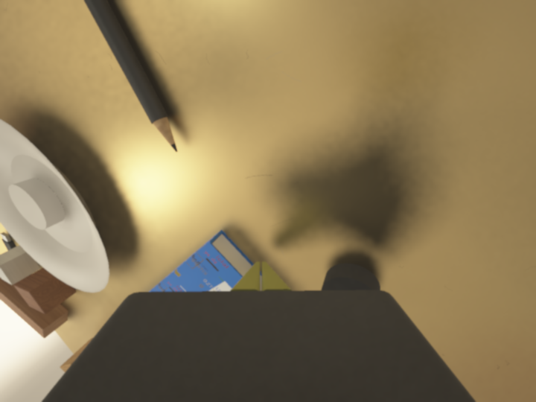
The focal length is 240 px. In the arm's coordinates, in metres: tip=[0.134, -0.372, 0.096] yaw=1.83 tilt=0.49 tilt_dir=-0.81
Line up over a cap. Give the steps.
Cap: at (37, 203)
Spot straight below the gripper: (268, 255)
Offset right in the image: about -0.234 m
Offset up in the image: about -0.003 m
Image right, in the arm's axes = (cos(yaw), sin(yaw)) = (cos(1.83), sin(1.83)) = (-0.256, 0.967)
Image up, in the arm's axes = (-sin(yaw), cos(yaw)) = (-0.967, -0.256)
Move = offset right * image right + offset up * image up = -0.234 * (-0.256, 0.967) + (-0.003) * (-0.967, -0.256) = (0.063, -0.226) m
Target = tip + move = (0.134, -0.372) + (0.063, -0.226) = (0.197, -0.598) m
Length of the move = sqrt(0.063^2 + (-0.226)^2) = 0.235 m
Already lined up (within 0.02 m)? 0.235 >= 0.02, so no
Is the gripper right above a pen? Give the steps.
Pen: at (130, 66)
Spot straight below the gripper: (268, 255)
Offset right in the image: about -0.081 m
Offset up in the image: about 0.115 m
Image right, in the arm's axes = (cos(yaw), sin(yaw)) = (cos(1.83), sin(1.83)) = (-0.256, 0.967)
Image up, in the arm's axes = (-sin(yaw), cos(yaw)) = (-0.967, -0.256)
Move = offset right * image right + offset up * image up = -0.081 * (-0.256, 0.967) + 0.115 * (-0.967, -0.256) = (-0.090, -0.108) m
Target = tip + move = (0.134, -0.372) + (-0.090, -0.108) = (0.044, -0.480) m
Length of the move = sqrt((-0.090)^2 + (-0.108)^2) = 0.141 m
Lined up (within 0.02 m)? 0.141 >= 0.02, so no
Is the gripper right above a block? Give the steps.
Block: at (16, 265)
Spot straight below the gripper: (268, 255)
Offset right in the image: about -0.391 m
Offset up in the image: about -0.146 m
Image right, in the arm's axes = (cos(yaw), sin(yaw)) = (cos(1.83), sin(1.83)) = (-0.256, 0.967)
Image up, in the arm's axes = (-sin(yaw), cos(yaw)) = (-0.967, -0.256)
Move = offset right * image right + offset up * image up = -0.391 * (-0.256, 0.967) + (-0.146) * (-0.967, -0.256) = (0.241, -0.341) m
Target = tip + move = (0.134, -0.372) + (0.241, -0.341) = (0.375, -0.713) m
Length of the move = sqrt(0.241^2 + (-0.341)^2) = 0.418 m
Lined up (within 0.02 m)? 0.418 >= 0.02, so no
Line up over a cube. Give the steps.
Cube: at (44, 290)
Spot straight below the gripper: (268, 255)
Offset right in the image: about -0.316 m
Offset up in the image: about -0.154 m
Image right, in the arm's axes = (cos(yaw), sin(yaw)) = (cos(1.83), sin(1.83)) = (-0.256, 0.967)
Image up, in the arm's axes = (-sin(yaw), cos(yaw)) = (-0.967, -0.256)
Move = offset right * image right + offset up * image up = -0.316 * (-0.256, 0.967) + (-0.154) * (-0.967, -0.256) = (0.230, -0.266) m
Target = tip + move = (0.134, -0.372) + (0.230, -0.266) = (0.364, -0.638) m
Length of the move = sqrt(0.230^2 + (-0.266)^2) = 0.352 m
Already lined up (within 0.02 m)? 0.352 >= 0.02, so no
